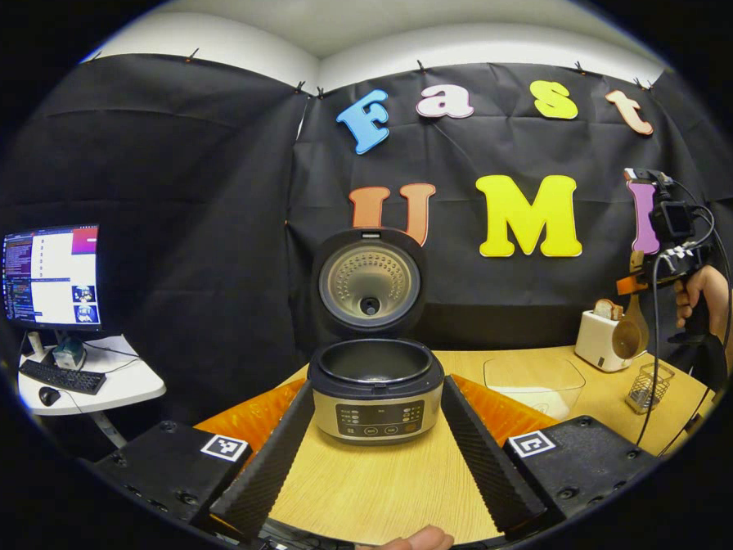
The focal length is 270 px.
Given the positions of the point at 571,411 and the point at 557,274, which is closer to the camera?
the point at 571,411

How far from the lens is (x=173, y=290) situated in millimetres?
709

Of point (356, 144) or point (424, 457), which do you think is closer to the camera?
point (424, 457)

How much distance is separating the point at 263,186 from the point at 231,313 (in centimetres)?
56.6

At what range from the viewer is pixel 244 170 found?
0.85m

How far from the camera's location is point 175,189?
0.67 meters

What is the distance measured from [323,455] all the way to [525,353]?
2.155 ft

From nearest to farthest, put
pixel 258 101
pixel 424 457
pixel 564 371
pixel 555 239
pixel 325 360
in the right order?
1. pixel 424 457
2. pixel 325 360
3. pixel 564 371
4. pixel 555 239
5. pixel 258 101

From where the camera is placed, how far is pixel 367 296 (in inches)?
19.38

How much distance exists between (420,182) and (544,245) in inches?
18.05

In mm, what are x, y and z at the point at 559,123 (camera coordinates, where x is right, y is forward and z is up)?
(616, 523, 560)

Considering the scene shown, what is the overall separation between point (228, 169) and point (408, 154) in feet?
2.20

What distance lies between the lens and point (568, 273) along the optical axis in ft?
1.90

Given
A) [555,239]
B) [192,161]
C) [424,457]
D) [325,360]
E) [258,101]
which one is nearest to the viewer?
[424,457]

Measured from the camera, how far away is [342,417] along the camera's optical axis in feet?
0.96

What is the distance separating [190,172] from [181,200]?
4.68 inches

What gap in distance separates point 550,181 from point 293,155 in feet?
3.32

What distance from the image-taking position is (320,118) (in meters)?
1.01

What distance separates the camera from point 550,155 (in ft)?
1.86

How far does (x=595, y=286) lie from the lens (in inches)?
21.07

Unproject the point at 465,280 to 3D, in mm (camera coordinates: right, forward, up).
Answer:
(296, 734, -19)

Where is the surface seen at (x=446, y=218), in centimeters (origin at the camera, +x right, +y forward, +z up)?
(24.7, 76.3, 19.8)

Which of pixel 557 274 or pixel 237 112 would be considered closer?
pixel 557 274
